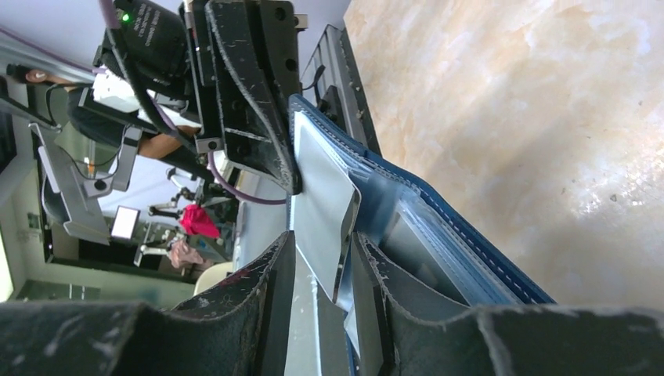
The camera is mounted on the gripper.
Query: How far away does the flat greyish sheet at pixel [321, 197] sit from the point where this was shot? (in centimetres)
Result: 16.3 cm from the camera.
Query: Work out how far the point at [518, 86] is from the camera's viewpoint. (in centimetres)
Result: It's roughly 21.3 cm from the lens.
Query: What depth does the camera see the point at [453, 115] at? (in centimetres)
Result: Around 26.2 cm.
Query: How far back from the lens is the point at [432, 225]? (in centimetres)
Result: Estimated at 11.1 cm.
Query: How far away does the point at [568, 289] sit from the point where this was shot? (in centimetres)
Result: Maybe 15.6 cm.
Query: The point at [519, 249] is how far from the camera? (in centimetres)
Result: I'd say 18.3 cm.
